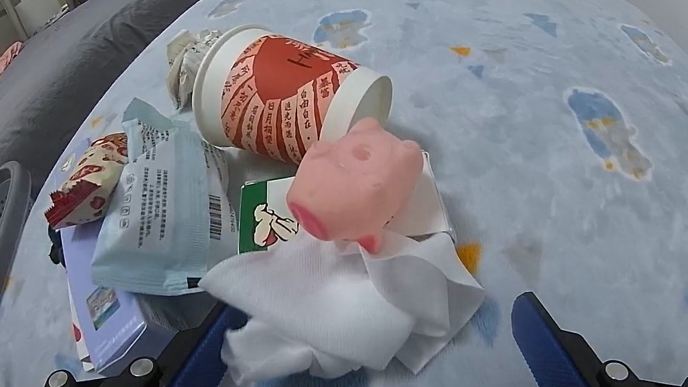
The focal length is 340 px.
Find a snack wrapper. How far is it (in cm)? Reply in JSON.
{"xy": [93, 172], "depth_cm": 10.0}
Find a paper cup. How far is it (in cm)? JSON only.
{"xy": [267, 93], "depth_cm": 13.3}
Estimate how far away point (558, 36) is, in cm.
25.6
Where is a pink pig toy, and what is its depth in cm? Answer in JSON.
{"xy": [349, 185], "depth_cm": 9.8}
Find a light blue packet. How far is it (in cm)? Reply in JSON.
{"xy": [169, 227], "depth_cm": 11.1}
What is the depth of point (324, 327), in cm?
9.9
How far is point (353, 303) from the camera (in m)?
0.104
